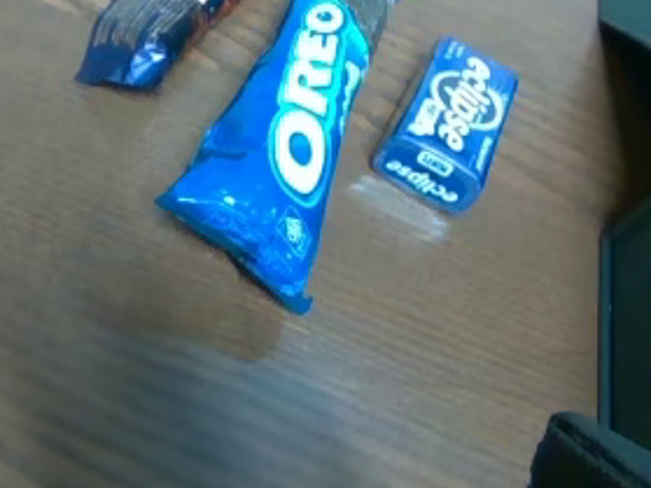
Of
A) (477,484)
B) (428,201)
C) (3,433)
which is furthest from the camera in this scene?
(428,201)

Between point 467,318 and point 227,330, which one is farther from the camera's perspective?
point 467,318

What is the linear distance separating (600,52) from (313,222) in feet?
0.817

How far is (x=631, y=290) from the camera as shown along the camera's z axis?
1.011 feet

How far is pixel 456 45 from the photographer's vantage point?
335mm

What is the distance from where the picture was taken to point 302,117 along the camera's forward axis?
250mm

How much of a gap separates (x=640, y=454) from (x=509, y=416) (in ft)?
0.603

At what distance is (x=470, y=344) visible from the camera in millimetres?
278

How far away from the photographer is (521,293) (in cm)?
30.1

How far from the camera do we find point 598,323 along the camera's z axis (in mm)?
309

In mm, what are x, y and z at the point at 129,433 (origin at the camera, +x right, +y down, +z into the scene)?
(-56, 53, 212)

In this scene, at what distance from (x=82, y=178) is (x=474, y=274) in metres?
0.148

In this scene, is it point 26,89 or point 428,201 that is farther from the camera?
point 428,201

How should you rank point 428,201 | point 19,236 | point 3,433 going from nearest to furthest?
point 3,433, point 19,236, point 428,201

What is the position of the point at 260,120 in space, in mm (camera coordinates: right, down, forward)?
(-22, -40, 245)

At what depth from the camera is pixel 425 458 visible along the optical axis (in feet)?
0.810

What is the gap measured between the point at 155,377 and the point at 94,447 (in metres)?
0.028

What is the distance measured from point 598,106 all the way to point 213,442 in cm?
26.6

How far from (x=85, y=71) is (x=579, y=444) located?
0.228 meters

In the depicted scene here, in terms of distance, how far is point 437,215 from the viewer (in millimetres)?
307

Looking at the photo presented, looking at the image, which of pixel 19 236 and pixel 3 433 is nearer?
pixel 3 433

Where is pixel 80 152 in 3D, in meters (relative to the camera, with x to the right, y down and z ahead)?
(-0.086, -0.032, 0.255)

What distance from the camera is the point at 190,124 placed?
0.283 m
